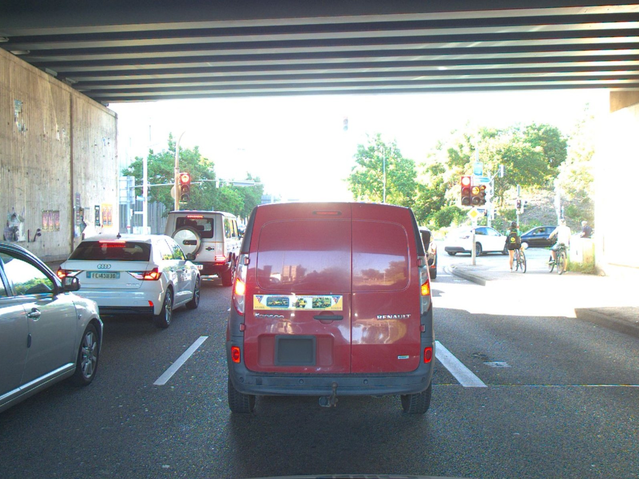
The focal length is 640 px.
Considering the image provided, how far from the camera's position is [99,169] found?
18520 millimetres

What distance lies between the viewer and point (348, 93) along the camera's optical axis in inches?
739

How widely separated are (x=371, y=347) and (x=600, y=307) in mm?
8492

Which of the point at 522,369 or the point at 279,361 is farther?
the point at 522,369

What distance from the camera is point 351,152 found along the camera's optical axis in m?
75.4

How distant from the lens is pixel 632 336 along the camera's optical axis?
978cm

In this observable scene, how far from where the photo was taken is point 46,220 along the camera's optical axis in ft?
48.8

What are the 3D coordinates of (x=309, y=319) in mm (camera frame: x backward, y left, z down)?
(-5043, 76, 595)

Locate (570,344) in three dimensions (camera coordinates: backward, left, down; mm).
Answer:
(-9031, -3533, 1411)

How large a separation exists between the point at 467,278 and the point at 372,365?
16.7m

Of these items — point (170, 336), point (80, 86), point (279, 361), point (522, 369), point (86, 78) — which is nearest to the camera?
point (279, 361)

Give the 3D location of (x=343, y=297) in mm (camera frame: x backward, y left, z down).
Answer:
(-5069, -187, 433)

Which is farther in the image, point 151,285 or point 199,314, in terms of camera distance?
point 199,314

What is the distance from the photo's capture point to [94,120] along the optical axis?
18.1 m

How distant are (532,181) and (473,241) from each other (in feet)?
130

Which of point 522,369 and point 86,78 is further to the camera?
point 86,78

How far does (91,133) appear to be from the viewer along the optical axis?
17.9m

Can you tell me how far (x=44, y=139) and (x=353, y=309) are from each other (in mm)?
11985

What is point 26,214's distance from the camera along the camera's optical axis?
13855 mm

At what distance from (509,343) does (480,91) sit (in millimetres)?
10934

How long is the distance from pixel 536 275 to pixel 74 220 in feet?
43.9

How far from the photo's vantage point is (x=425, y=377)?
509 centimetres

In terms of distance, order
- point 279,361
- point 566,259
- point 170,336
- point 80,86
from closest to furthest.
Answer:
point 279,361
point 170,336
point 80,86
point 566,259
